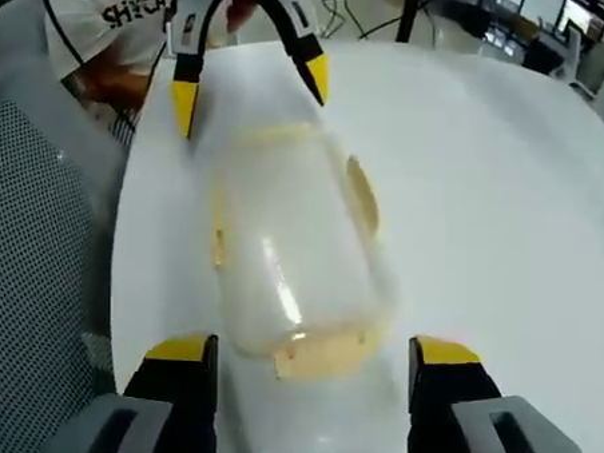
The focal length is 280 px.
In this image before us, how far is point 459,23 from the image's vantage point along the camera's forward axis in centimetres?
304.5

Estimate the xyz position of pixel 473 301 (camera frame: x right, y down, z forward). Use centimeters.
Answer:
(12.6, 5.7, 17.7)

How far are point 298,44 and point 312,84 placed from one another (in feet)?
0.129

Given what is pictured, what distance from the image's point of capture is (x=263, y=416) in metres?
0.136

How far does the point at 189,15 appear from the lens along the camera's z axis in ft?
0.520

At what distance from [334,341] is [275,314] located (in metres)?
0.039

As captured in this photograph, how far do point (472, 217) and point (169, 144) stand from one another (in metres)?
0.291

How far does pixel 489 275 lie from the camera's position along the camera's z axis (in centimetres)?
18.8

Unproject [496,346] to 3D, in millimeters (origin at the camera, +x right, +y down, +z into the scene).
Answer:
(140, 89, 157)

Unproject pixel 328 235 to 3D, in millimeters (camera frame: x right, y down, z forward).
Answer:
(19, 7, 201)

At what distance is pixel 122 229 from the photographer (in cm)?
19.6

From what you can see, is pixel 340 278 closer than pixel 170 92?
Yes

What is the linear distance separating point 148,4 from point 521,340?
0.866 m

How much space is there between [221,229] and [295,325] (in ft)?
0.285

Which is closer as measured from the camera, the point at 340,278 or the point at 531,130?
the point at 340,278

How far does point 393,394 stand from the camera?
144 millimetres

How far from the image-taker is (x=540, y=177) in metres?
0.259

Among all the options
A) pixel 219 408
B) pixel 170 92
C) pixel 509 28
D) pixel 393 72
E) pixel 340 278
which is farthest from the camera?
pixel 509 28

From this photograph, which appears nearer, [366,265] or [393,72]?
[366,265]

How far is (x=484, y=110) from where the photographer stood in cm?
32.4

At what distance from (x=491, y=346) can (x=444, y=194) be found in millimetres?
137

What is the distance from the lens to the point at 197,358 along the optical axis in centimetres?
8.9

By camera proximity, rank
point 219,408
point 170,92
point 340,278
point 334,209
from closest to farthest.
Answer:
point 219,408 → point 340,278 → point 334,209 → point 170,92
